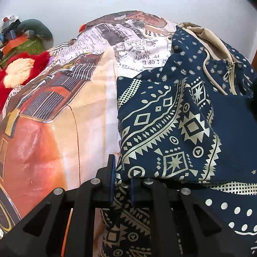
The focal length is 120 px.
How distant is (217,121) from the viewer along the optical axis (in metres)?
0.14

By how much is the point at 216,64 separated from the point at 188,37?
95mm

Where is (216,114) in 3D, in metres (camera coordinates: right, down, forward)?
(0.134, -0.021, 0.147)

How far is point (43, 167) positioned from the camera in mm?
100

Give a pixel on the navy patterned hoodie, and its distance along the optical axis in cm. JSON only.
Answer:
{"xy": [180, 122], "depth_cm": 13.6}

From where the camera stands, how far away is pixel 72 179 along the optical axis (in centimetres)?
11.3

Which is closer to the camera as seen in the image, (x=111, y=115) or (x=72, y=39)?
(x=111, y=115)

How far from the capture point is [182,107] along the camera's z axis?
141 millimetres

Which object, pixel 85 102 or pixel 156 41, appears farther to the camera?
pixel 156 41

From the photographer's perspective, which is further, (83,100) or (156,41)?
(156,41)

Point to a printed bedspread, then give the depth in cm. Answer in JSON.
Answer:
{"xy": [46, 126], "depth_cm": 11.7}

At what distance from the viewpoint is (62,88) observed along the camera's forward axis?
0.15 metres

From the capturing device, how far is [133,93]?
18.0 cm

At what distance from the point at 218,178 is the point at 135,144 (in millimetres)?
100

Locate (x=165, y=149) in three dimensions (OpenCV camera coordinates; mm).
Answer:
(37, 21, 116)

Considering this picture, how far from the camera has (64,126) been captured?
5.09 inches

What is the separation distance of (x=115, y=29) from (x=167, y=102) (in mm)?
385

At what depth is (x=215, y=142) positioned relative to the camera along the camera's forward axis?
0.11 m

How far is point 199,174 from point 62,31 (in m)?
1.58
